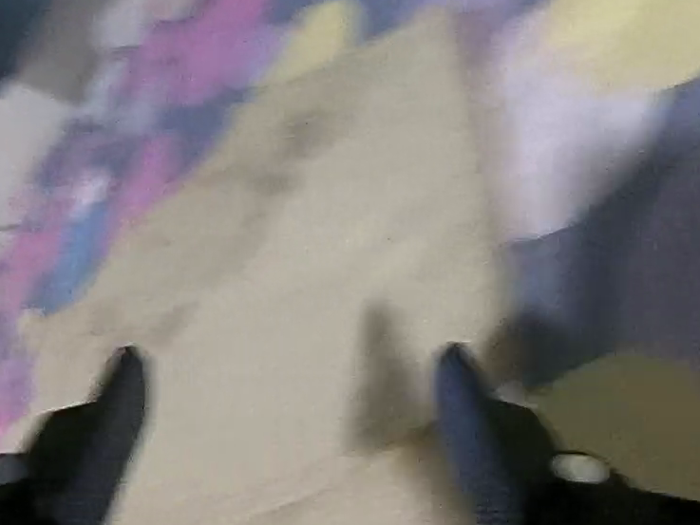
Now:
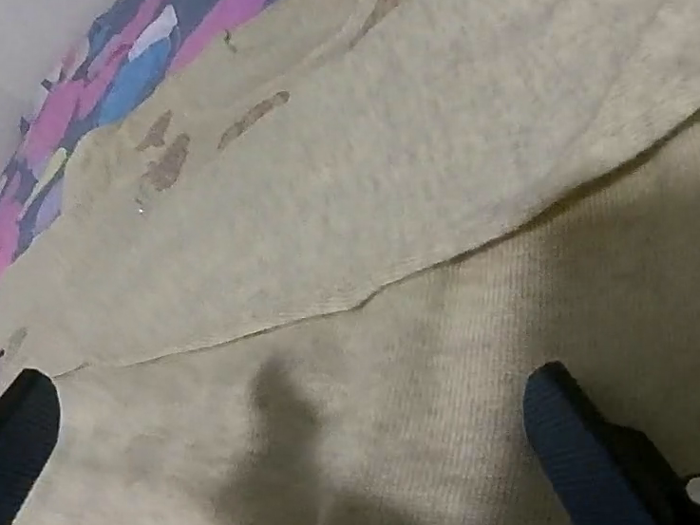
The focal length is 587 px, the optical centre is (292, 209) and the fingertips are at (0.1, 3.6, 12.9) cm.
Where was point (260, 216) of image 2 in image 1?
[202, 428]
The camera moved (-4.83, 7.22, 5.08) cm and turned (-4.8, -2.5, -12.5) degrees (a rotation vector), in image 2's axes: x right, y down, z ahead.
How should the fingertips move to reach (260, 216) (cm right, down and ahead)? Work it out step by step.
Same point in image 1: (202, 428)
Lens distortion: too large to triangulate
Depth by eye ~ 22.9 cm
Right of the camera = (x - centre x) * depth / focal length = (260 - 292) * 22.9 / 587 = -1.2 cm
Down from the camera = (y - centre y) * depth / focal length = (216 - 209) * 22.9 / 587 = 0.3 cm
From the fingertips = (right, down, depth) - fingertips = (-1.2, 0.3, 22.9) - (0.1, 3.6, 12.9) = (-1.3, -3.3, 10.0) cm
Between the fingers? no
